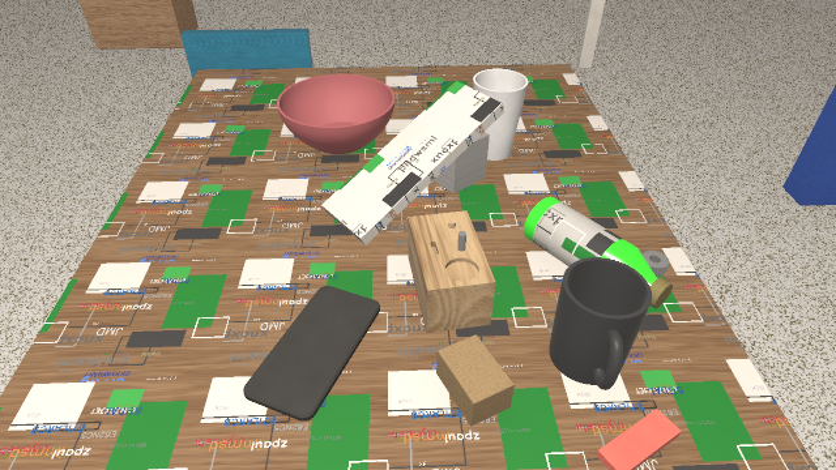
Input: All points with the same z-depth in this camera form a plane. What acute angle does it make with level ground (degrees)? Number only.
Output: 50
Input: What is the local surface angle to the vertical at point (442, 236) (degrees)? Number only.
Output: 89
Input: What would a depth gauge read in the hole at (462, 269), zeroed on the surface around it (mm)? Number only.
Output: 5
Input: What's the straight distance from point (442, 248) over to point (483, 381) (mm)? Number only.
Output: 149
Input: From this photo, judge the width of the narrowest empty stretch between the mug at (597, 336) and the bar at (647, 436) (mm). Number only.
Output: 36
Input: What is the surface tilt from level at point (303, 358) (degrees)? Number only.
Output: 0
